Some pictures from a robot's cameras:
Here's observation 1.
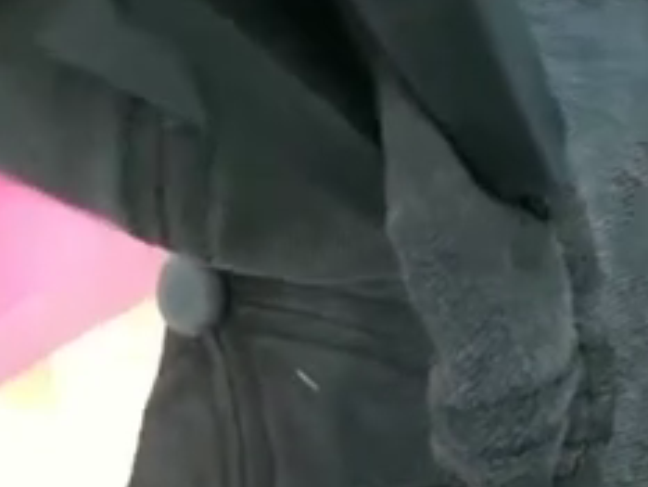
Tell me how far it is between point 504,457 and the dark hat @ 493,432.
0.3 centimeters.
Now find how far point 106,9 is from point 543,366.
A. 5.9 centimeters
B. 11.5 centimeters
A.
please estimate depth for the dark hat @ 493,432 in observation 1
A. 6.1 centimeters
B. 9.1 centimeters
B.
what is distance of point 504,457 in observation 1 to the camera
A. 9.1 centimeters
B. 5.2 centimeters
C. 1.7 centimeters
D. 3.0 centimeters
A.
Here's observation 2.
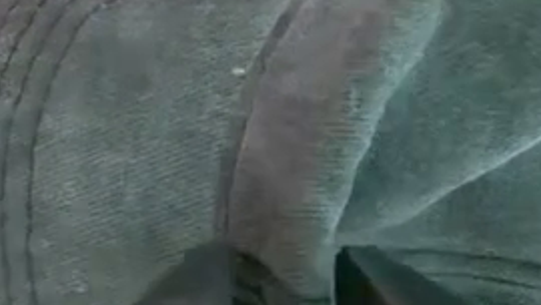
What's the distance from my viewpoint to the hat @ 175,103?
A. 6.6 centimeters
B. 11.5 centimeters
B.
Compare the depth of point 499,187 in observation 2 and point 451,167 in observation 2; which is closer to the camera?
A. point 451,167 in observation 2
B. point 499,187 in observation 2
A.
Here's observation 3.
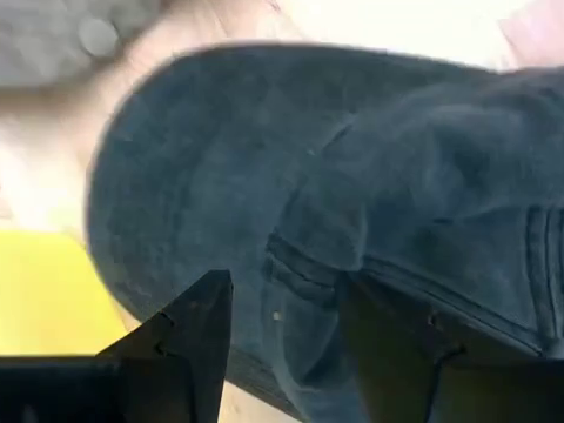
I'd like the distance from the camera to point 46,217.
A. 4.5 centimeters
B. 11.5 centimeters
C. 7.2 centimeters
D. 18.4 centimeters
D.
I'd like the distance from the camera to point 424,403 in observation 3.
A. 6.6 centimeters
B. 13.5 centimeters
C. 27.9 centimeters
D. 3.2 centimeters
A.
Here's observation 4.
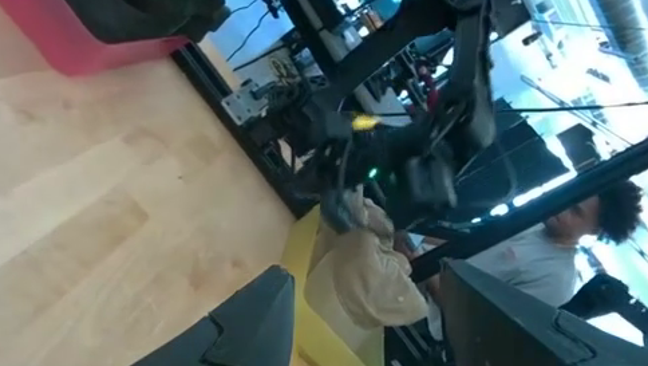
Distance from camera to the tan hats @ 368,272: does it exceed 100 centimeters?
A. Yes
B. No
B.
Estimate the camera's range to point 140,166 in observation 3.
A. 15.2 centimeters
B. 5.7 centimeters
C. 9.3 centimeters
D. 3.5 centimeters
A.
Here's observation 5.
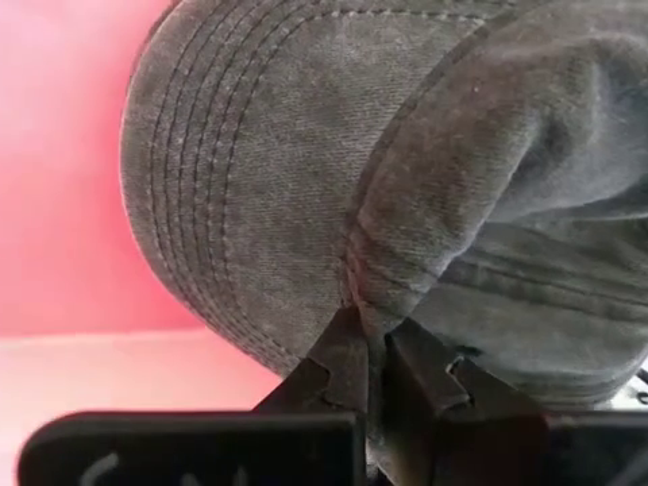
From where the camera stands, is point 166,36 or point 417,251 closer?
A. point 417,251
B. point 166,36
A.
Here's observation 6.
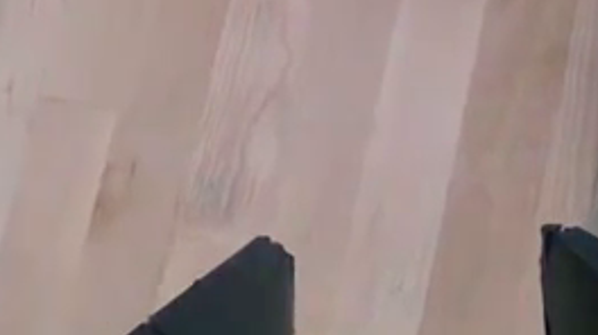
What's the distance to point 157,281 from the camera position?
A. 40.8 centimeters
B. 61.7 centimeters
A.
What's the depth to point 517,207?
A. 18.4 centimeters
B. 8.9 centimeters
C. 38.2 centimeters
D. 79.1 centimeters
C.
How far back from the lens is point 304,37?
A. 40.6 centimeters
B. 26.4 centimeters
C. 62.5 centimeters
A.
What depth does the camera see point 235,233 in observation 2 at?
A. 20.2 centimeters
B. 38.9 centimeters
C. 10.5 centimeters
C.
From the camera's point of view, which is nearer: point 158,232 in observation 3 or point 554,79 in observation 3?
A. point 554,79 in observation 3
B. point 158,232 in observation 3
A.
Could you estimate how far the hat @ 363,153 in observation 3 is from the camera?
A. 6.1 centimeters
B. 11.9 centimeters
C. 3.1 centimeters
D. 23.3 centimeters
B.
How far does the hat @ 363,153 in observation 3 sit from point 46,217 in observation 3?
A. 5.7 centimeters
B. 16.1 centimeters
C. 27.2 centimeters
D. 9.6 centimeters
B.
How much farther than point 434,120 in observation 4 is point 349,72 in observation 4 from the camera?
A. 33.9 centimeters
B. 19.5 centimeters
B.
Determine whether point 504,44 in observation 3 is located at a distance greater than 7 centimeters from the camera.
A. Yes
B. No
A.
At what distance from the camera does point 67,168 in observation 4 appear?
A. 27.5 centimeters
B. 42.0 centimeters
B.
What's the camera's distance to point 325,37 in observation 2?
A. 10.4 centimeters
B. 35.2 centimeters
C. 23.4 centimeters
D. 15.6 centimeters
A.
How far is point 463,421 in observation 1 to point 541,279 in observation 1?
1.8 centimeters.
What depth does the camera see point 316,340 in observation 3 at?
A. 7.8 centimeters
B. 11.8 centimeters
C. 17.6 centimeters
B.
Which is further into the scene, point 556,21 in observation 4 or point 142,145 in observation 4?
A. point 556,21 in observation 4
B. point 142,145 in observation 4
A.
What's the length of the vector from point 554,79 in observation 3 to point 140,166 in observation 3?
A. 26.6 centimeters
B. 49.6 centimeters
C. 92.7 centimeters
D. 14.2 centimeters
D.
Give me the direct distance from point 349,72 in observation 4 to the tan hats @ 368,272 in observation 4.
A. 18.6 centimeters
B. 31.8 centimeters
B.
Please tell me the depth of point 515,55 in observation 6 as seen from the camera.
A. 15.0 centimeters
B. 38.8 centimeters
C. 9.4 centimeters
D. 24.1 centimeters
B.
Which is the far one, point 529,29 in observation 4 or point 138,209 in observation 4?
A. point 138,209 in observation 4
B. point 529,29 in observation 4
B.
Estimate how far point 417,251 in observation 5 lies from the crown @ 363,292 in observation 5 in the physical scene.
1.4 centimeters.
